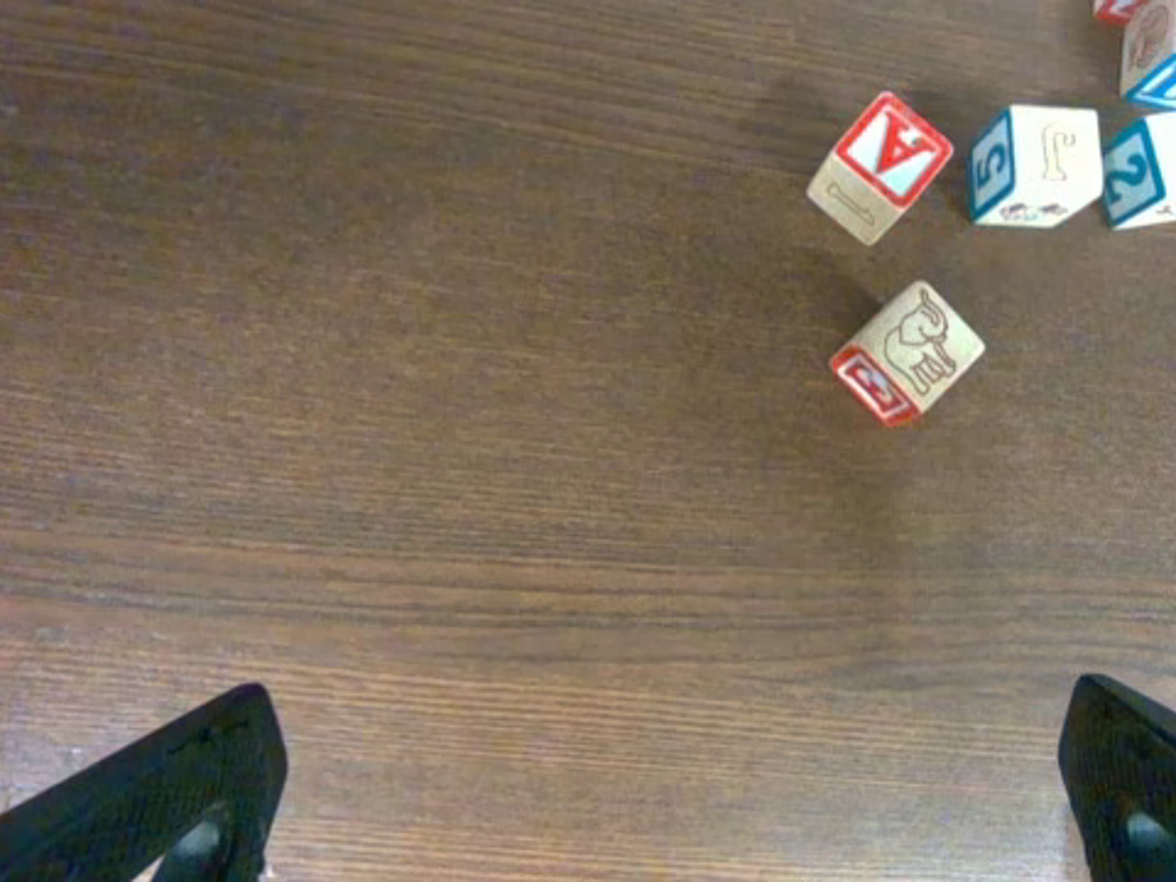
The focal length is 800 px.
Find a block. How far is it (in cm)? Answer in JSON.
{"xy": [890, 155], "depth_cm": 25.0}
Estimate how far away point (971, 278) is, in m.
0.282
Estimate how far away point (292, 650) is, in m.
0.238
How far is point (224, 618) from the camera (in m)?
0.237
